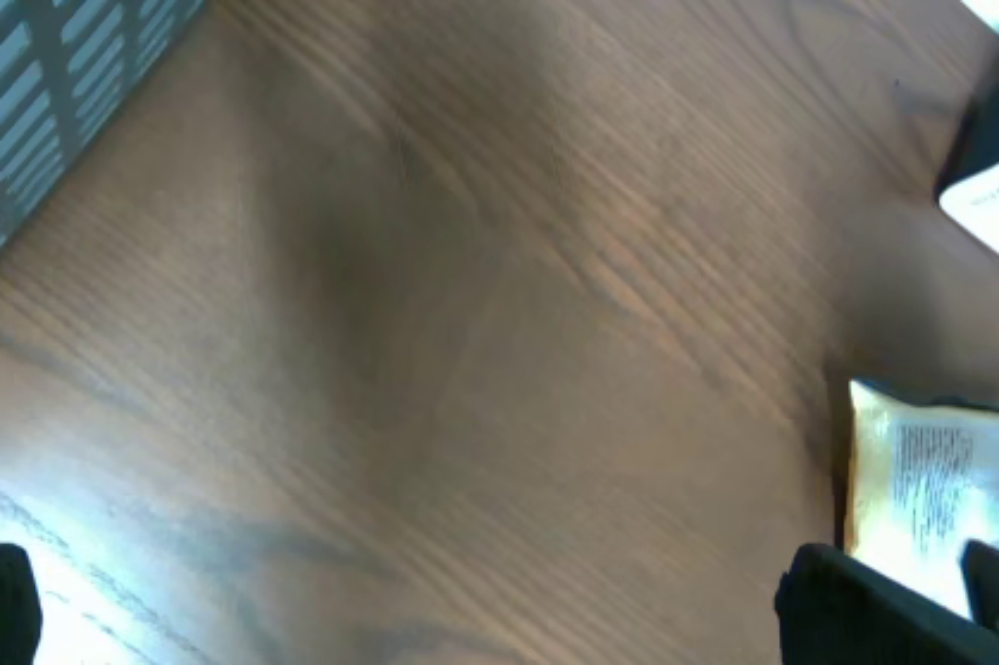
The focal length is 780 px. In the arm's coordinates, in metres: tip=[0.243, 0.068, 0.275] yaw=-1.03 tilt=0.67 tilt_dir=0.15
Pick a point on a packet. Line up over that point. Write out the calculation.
Packet: pixel (964, 470)
Where the gripper would land: (222, 474)
Offset right in the image ≈ 0.391 m
Offset up in the image ≈ 0.002 m
Image right, in the arm's axes = (cos(yaw), sin(yaw)) = (cos(-1.03), sin(-1.03)) = (0.515, -0.857)
Image up, in the arm's axes = (-sin(yaw), cos(yaw)) = (0.857, 0.515)
Move = offset right · image right + offset up · image up = 0.391 · (0.515, -0.857) + 0.002 · (0.857, 0.515) = (0.203, -0.334) m
Target = tip + move = (0.243, 0.068) + (0.203, -0.334) = (0.446, -0.266) m
Length of the move = √(0.203² + (-0.334)²) = 0.391 m
Already lined up (within 0.02 m)? 0.391 ≥ 0.02, so no
